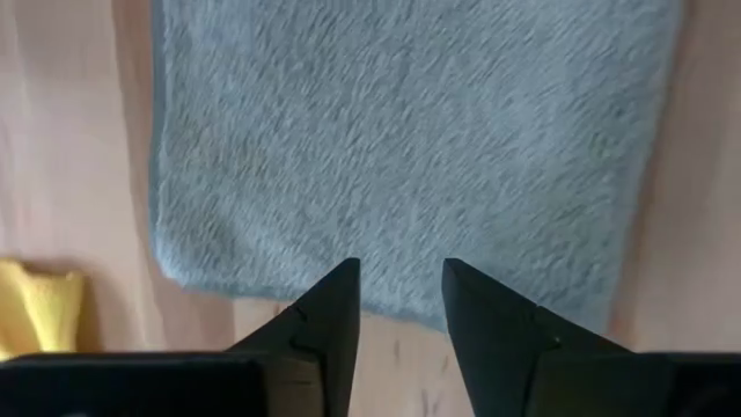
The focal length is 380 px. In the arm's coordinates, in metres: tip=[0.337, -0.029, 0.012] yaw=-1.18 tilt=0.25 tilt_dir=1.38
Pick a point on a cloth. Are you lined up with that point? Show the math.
Cloth: at (39, 297)
Where the gripper would land: (416, 252)
Offset right in the image ≈ -0.160 m
Offset up in the image ≈ -0.027 m
Image right, in the arm's axes = (cos(yaw), sin(yaw)) = (cos(-1.18), sin(-1.18)) = (0.381, -0.925)
Image up, in the arm's axes = (-sin(yaw), cos(yaw)) = (0.925, 0.381)
Move = offset right × image right + offset up × image up = -0.160 × (0.381, -0.925) + (-0.027) × (0.925, 0.381) = (-0.086, 0.138) m
New position = tip + move = (0.337, -0.029) + (-0.086, 0.138) = (0.251, 0.109) m
Length of the move = √((-0.086)² + 0.138²) = 0.163 m
Lined up (within 0.02 m)? 0.163 ≥ 0.02, so no
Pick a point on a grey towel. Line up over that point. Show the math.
Grey towel: at (402, 133)
Where the gripper would land: (416, 252)
Offset right in the image ≈ -0.005 m
Offset up in the image ≈ 0.041 m
Image right, in the arm's axes = (cos(yaw), sin(yaw)) = (cos(-1.18), sin(-1.18)) = (0.381, -0.925)
Image up, in the arm's axes = (-sin(yaw), cos(yaw)) = (0.925, 0.381)
Move = offset right × image right + offset up × image up = -0.005 × (0.381, -0.925) + 0.041 × (0.925, 0.381) = (0.036, 0.020) m
New position = tip + move = (0.337, -0.029) + (0.036, 0.020) = (0.373, -0.009) m
Length of the move = √(0.036² + 0.020²) = 0.041 m
Lined up before the move (within 0.02 m)? 0.041 ≥ 0.02, so no
